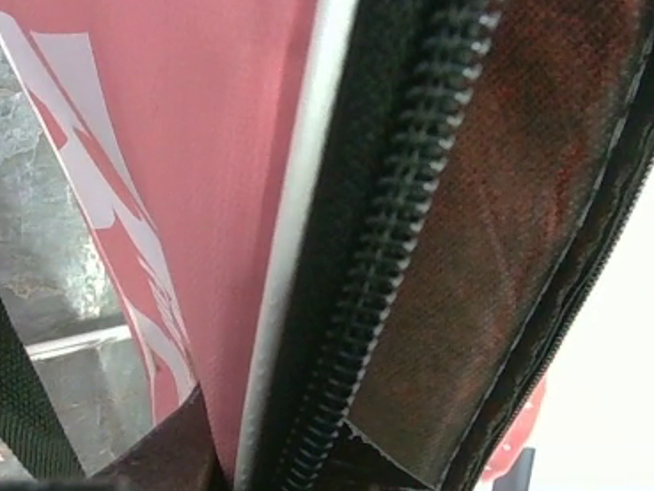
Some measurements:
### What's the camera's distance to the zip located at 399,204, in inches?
2.6 in

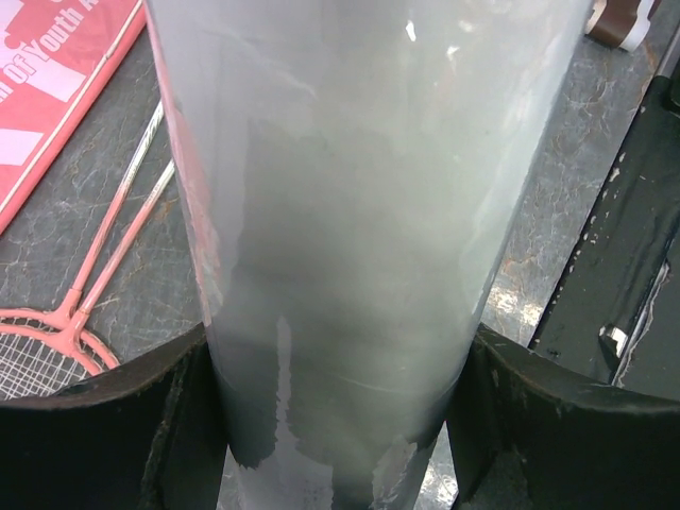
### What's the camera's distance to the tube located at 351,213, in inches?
2.5 in

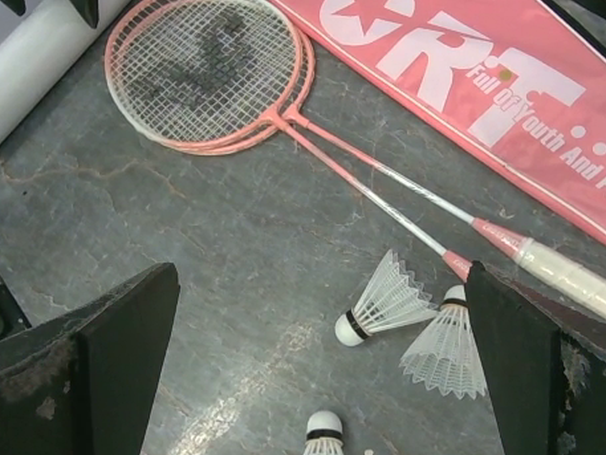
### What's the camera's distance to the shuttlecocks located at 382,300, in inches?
15.4 in

